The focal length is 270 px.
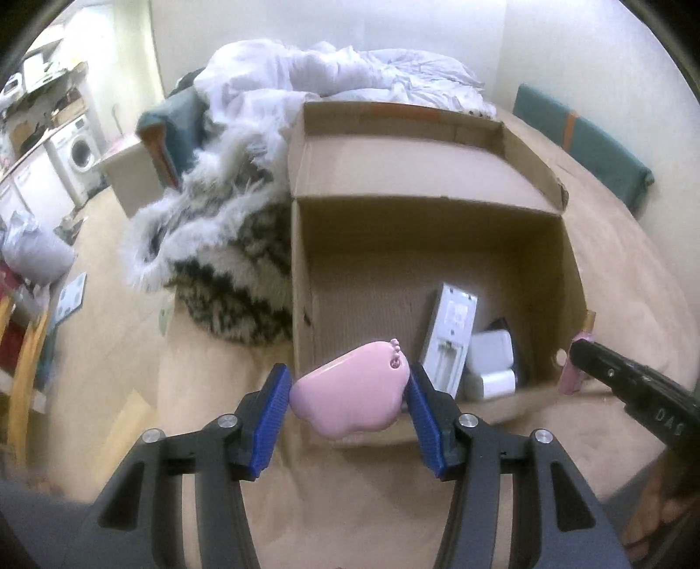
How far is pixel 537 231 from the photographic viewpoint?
0.254m

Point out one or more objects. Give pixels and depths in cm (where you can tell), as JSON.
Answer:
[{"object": "cardboard box", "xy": [302, 263]}, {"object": "pink cloud-shaped case", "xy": [348, 401], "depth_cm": 10.5}]

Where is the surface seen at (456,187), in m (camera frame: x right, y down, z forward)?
(0.103, -0.103, 0.223)

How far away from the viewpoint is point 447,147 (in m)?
0.299

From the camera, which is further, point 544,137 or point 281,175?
point 544,137

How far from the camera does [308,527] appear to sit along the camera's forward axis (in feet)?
0.587

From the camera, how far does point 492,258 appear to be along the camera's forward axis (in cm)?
31.2

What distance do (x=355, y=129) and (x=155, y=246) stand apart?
326mm

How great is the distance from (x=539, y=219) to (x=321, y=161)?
241mm

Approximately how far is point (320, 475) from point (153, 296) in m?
1.056

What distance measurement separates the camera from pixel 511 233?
0.264 m

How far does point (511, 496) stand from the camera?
18.6 cm

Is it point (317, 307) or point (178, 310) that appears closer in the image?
point (317, 307)

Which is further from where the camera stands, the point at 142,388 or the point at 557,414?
the point at 142,388

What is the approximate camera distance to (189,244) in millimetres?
258

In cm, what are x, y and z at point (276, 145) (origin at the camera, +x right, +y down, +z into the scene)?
(-7.6, -16.3, 25.0)

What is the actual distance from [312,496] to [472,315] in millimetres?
246

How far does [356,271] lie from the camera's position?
0.299 meters
